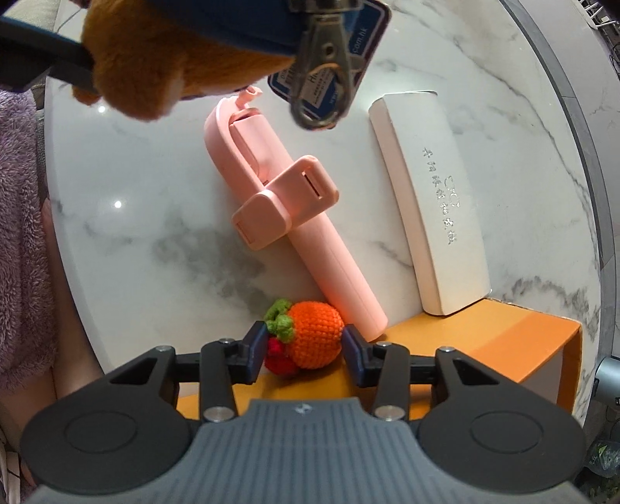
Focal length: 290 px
So how far away from us is the spot at pixel (284,278) in this picture?
A: 27.7 cm
B: 19.3 cm
B
Which of the spot at pixel (67,304) and the spot at pixel (283,228) is at the greater distance from the camera?
A: the spot at pixel (67,304)
B: the spot at pixel (283,228)
A
the camera and the spot at pixel (79,109) more than 40 cm apart?
A: No
B: Yes
A
Work out how far the spot at pixel (79,109) is from the spot at pixel (147,225).
A: 8.5 cm
B: 13.3 cm
B
how far away is the spot at pixel (93,247) from the camera in this shot
A: 17.5 cm
B: 8.1 cm
C: 37.9 cm
D: 3.7 cm
A
Please compute the straight-line distance between the spot at pixel (93,247) and the spot at pixel (67,304).
A: 2.7 cm
B: 5.7 cm
B
Under 14 cm from the camera, the spot at pixel (341,230)?
A: Yes
B: No
B
